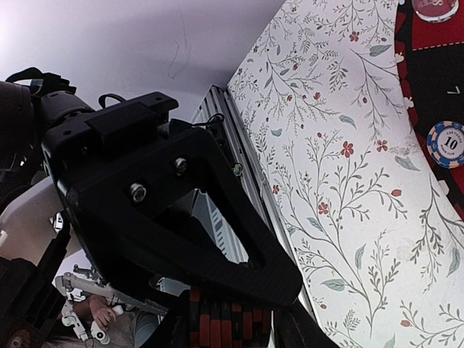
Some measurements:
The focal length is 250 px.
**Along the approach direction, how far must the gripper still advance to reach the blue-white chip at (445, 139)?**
0.094 metres

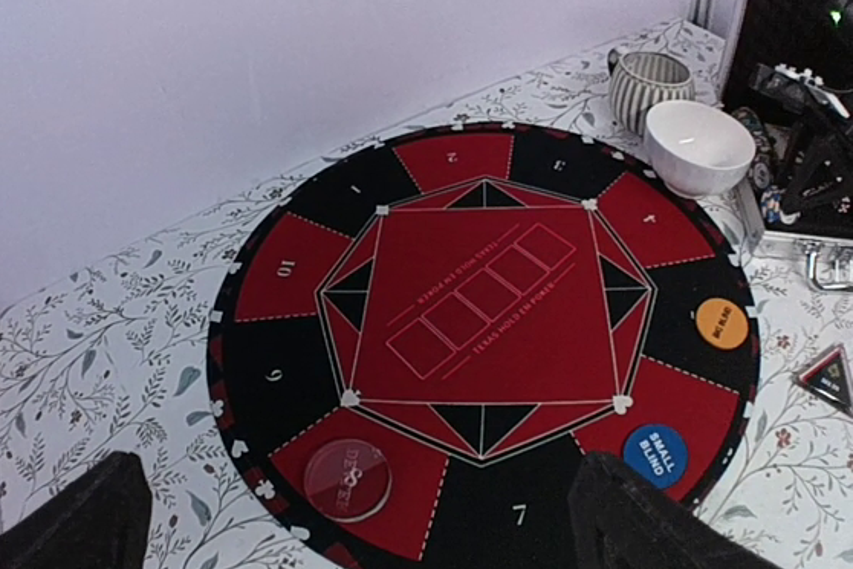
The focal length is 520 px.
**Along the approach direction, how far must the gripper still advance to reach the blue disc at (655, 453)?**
0.138 metres

